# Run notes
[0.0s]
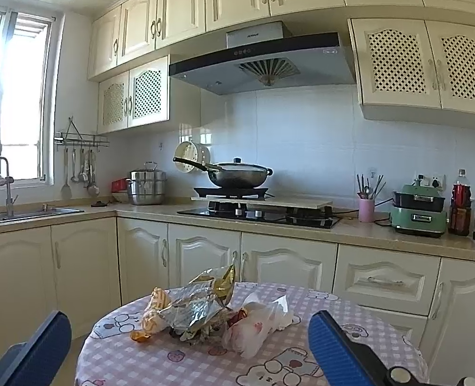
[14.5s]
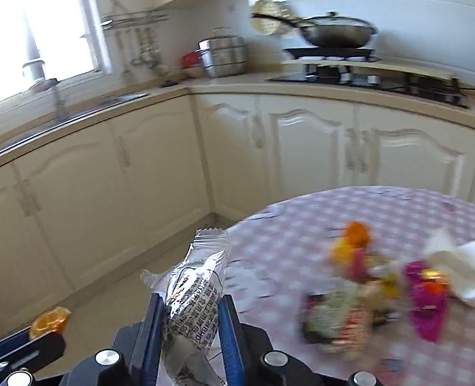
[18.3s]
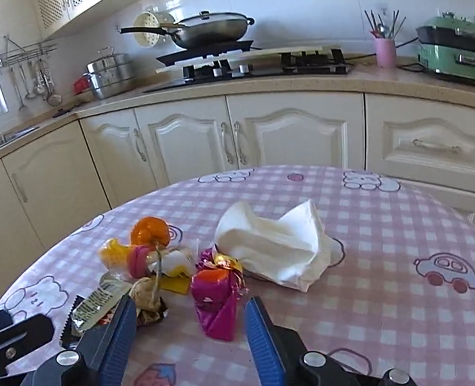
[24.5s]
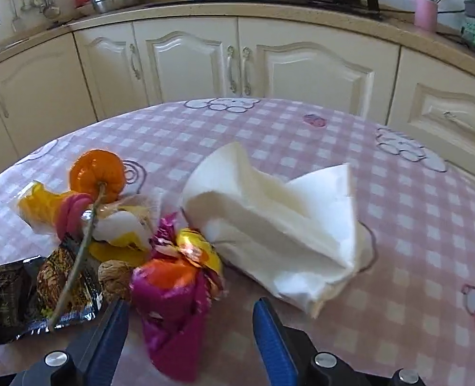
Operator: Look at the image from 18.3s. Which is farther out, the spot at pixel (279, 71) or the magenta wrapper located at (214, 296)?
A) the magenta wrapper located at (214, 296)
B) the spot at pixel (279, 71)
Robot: B)
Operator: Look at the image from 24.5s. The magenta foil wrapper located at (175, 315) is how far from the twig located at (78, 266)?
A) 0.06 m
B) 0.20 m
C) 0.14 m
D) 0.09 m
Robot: A)
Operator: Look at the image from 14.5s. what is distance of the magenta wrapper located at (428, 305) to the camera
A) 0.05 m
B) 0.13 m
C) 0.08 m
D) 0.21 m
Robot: D)
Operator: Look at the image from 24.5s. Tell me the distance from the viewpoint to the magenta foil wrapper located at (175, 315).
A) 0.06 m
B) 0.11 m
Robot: B)
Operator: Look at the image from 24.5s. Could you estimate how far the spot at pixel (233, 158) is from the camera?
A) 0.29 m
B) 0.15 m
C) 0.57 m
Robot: B)
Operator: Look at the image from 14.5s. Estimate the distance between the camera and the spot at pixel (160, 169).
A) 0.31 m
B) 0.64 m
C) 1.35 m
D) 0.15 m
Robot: C)
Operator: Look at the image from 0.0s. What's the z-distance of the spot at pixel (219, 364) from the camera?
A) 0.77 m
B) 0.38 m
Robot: B)
